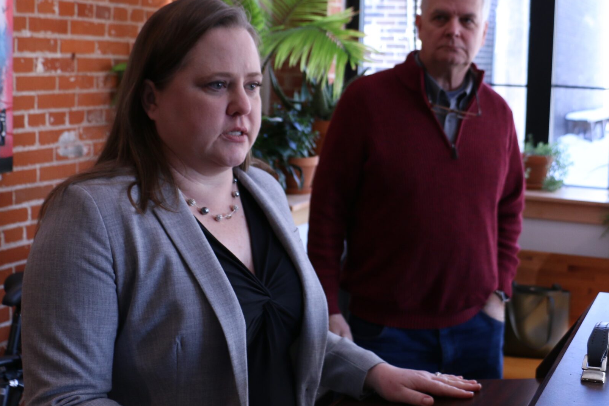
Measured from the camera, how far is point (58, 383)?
116 cm

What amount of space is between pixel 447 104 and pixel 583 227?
1957 mm

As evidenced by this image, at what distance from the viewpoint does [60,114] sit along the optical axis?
11.4ft

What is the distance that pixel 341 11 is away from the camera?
14.9ft

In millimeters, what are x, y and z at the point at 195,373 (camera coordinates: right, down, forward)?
(-165, 259, 1263)

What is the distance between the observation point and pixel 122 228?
1.24 m

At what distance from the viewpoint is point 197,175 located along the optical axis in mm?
1415

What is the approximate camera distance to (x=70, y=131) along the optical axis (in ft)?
11.6

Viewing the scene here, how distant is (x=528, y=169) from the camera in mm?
4197

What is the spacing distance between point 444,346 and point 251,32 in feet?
4.17

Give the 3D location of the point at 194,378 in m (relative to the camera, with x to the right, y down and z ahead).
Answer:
(-0.17, 0.27, 1.26)

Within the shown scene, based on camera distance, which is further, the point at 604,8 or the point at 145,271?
the point at 604,8

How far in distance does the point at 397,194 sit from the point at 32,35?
5.85ft

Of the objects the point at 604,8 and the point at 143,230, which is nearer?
the point at 143,230

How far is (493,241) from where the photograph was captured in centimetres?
242

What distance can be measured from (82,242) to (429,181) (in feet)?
4.27

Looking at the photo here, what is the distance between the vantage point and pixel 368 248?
7.82 ft

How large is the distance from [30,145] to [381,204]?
1.67 m

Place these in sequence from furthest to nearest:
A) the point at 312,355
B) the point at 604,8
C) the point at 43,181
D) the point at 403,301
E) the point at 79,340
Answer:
the point at 604,8 → the point at 43,181 → the point at 403,301 → the point at 312,355 → the point at 79,340

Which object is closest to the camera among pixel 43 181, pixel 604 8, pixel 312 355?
pixel 312 355

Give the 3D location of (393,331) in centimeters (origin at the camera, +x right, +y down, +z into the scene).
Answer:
(26, 37, 233)

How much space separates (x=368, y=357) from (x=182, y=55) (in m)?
0.65
